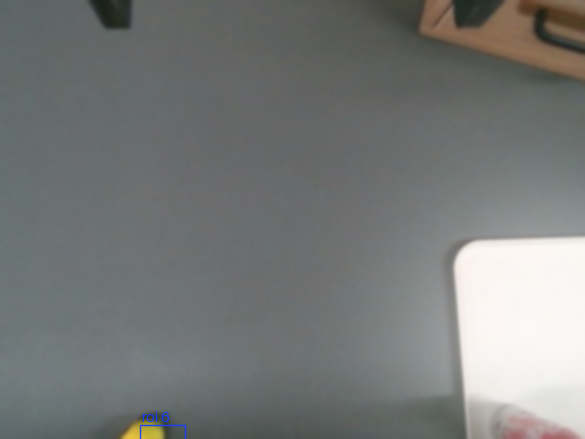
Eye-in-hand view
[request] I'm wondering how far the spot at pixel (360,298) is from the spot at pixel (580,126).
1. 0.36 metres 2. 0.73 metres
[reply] 1. 0.36 metres
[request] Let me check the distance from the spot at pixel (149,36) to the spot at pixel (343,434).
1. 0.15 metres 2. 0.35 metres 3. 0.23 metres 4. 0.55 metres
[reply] 4. 0.55 metres
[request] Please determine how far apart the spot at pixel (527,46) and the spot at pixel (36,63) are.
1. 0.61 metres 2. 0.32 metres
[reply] 1. 0.61 metres
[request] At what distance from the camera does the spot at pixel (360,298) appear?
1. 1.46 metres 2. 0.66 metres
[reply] 2. 0.66 metres
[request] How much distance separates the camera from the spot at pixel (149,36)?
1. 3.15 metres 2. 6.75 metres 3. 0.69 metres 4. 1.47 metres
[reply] 3. 0.69 metres
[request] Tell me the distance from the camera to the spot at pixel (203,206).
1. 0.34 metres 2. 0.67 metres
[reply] 2. 0.67 metres
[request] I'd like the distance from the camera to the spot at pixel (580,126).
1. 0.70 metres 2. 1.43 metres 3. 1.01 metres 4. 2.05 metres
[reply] 1. 0.70 metres
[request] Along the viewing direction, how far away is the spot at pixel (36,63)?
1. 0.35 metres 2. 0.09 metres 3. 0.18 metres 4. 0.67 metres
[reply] 4. 0.67 metres
